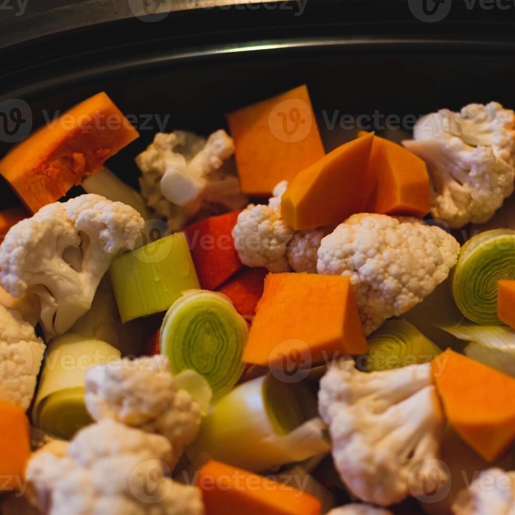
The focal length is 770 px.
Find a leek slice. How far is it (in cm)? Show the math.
Location: (261, 426)
Opposite edges: (187, 446), (321, 420)
Apparent size = sqrt((321 - 187)^2 + (446 - 420)^2) = 136 px
Actual size: about 4.3 cm
Depth = focal length * actual size / apparent size = 770 * 4.3 / 136 = 24.3 cm
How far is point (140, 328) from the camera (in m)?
0.276
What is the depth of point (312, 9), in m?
0.280
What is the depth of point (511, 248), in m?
0.261
